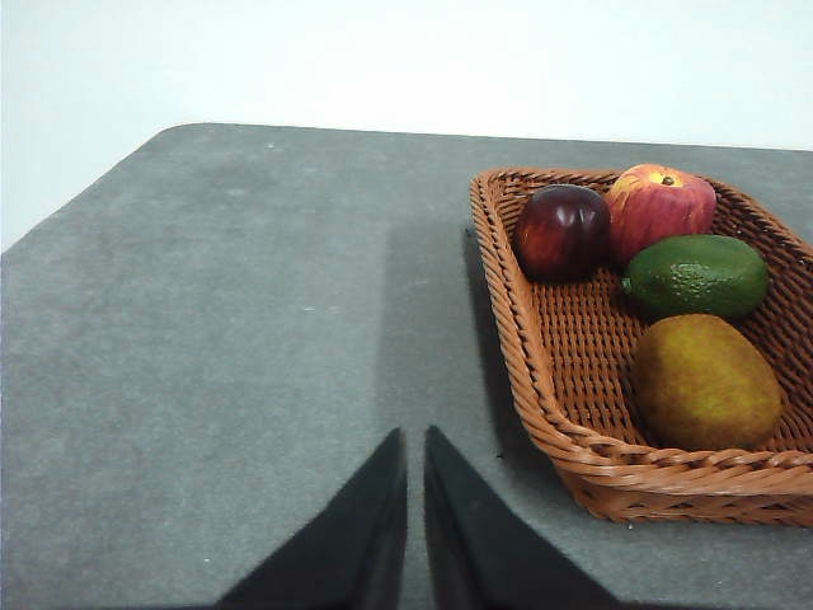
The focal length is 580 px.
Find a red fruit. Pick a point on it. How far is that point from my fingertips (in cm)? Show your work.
Where the fingertips would meet: pixel (421, 444), depth ≈ 12.3 cm
Red fruit: pixel (560, 242), depth ≈ 36.7 cm
Ahead = object depth − fingertip depth = 36.7 − 12.3 = 24.4 cm
Right of the fingertips ≈ 9.1 cm
Down from the fingertips ≈ -7.0 cm
Total distance = √(ahead² + right² + down²) = √(24.4² + 9.1² + (-7.0)²) = 27.0 cm
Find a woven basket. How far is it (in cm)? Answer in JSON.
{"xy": [568, 336], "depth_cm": 34.4}
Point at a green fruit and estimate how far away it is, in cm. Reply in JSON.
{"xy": [687, 273], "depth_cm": 32.8}
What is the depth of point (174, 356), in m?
0.327
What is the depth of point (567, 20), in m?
0.642
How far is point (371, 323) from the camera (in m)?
0.364
